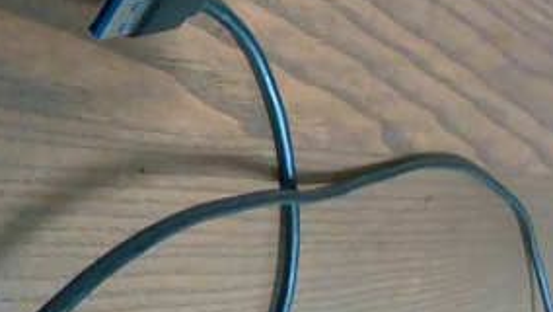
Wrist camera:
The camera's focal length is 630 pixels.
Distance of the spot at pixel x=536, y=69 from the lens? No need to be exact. That's 38 centimetres.
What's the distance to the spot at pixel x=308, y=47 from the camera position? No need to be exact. It's 21 centimetres away.
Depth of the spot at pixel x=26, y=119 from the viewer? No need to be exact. I'd estimate 13 centimetres.
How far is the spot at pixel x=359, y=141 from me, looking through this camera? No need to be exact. Depth: 24 centimetres.
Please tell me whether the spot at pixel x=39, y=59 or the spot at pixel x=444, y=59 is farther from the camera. The more distant is the spot at pixel x=444, y=59.
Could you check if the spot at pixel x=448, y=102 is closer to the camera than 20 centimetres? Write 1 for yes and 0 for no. 0
